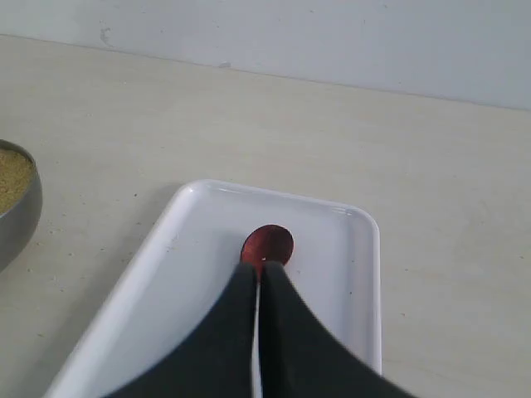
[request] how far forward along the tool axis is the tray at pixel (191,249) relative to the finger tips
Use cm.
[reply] 22.6
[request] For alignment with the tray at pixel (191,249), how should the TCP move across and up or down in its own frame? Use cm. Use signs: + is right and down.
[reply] -6.3, 11.4
